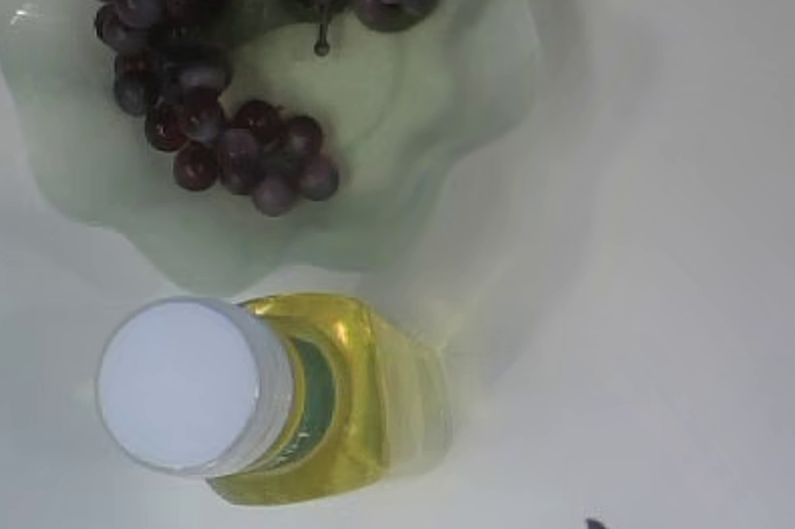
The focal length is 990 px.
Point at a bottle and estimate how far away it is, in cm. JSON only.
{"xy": [286, 399], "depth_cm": 22.9}
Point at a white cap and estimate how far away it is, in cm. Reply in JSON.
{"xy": [194, 375], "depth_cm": 21.7}
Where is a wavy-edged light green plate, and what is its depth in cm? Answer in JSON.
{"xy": [407, 101], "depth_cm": 42.4}
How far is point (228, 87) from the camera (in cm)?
43.3
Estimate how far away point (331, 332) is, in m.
0.28
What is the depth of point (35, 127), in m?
0.41
